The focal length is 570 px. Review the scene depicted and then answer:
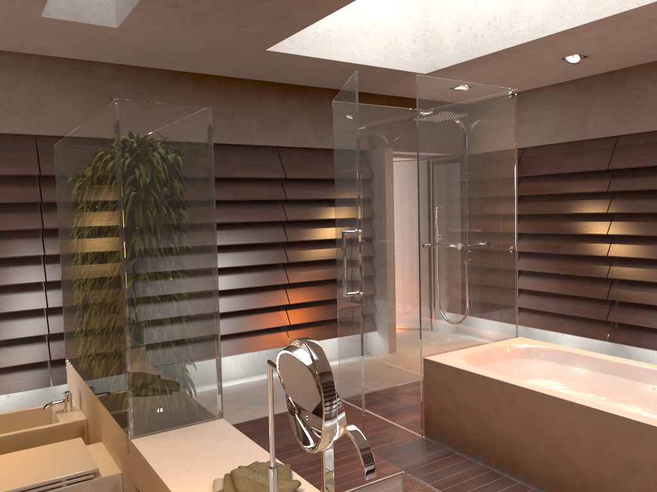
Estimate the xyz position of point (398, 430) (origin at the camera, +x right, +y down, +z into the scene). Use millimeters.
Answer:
(443, 1173, 3619)

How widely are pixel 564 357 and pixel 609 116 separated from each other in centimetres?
251

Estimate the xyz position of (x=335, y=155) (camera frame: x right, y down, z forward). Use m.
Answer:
(0.05, -0.65, 4.07)

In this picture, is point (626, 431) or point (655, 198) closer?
point (626, 431)

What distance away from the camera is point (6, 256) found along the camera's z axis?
3897mm

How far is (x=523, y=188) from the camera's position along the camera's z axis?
5697 millimetres

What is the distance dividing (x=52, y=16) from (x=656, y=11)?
133 inches

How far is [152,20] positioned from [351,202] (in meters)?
1.54

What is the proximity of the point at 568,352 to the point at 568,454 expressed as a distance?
3.32 ft

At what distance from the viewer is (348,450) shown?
10.9 feet

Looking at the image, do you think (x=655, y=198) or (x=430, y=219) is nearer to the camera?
(x=430, y=219)

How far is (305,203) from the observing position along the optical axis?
5278 mm

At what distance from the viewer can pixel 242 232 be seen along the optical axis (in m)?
4.91

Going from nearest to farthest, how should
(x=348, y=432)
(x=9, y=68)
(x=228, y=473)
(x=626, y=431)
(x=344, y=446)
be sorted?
(x=348, y=432) < (x=228, y=473) < (x=626, y=431) < (x=344, y=446) < (x=9, y=68)

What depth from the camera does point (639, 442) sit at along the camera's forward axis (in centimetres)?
237

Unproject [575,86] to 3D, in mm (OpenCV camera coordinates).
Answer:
(2263, -1468, 5219)

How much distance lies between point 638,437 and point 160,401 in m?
1.94

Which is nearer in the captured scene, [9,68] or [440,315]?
[440,315]

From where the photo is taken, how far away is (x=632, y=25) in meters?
3.51

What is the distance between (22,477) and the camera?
6.72 feet

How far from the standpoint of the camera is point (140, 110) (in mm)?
1996

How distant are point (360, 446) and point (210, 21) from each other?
9.17 ft

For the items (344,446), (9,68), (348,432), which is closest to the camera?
(348,432)
